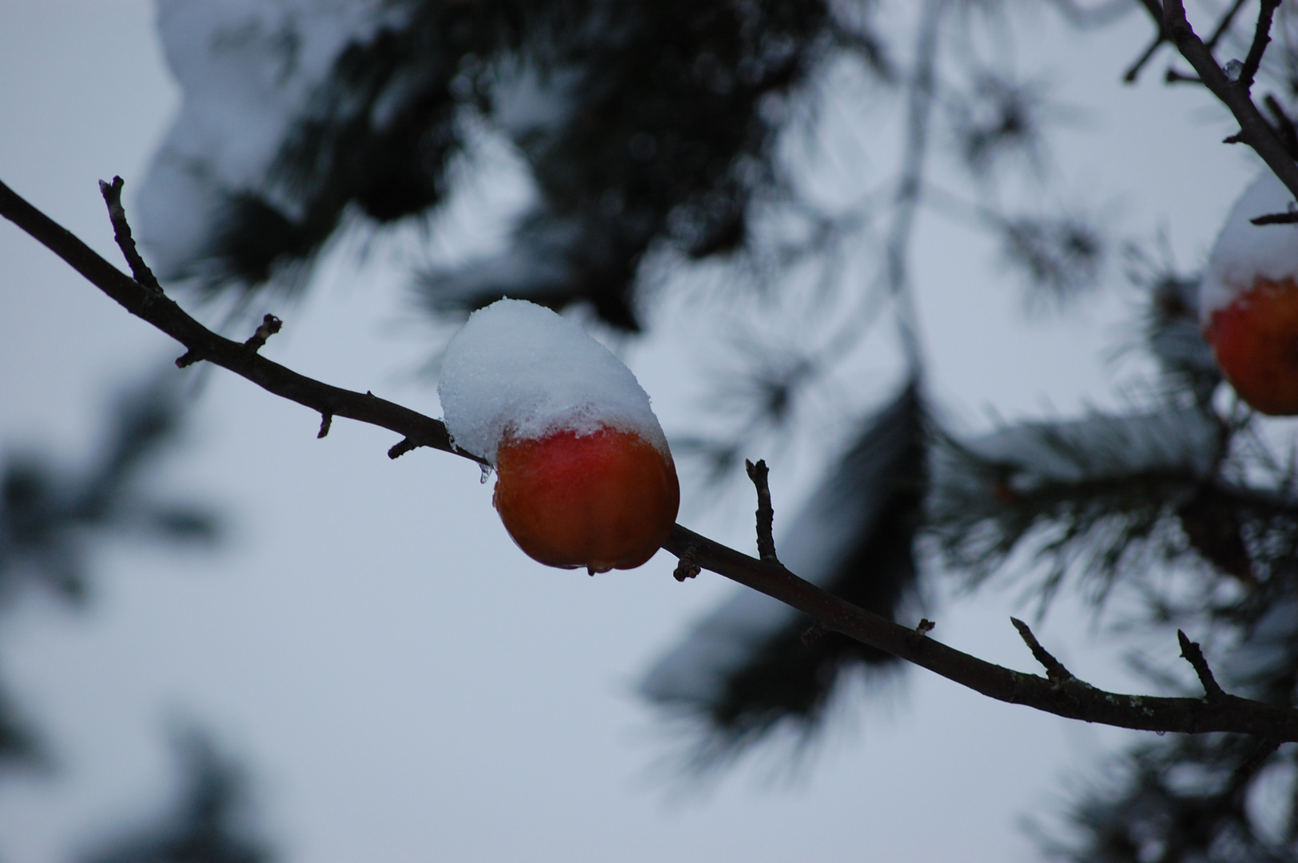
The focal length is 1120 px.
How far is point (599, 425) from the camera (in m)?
0.364
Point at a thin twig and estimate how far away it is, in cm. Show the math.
Pixel: (126, 235)
Endpoints: (103, 180), (152, 292)
Size in pixels = sqrt((152 - 103)**2 + (292 - 180)**2) = 122 px
Actual size ~ 3.3 cm
Distance = focal length * actual size / size in pixels = 1120 * 3.3 / 122 = 30.3 cm
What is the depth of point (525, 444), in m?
0.365
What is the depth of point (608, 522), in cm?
35.1
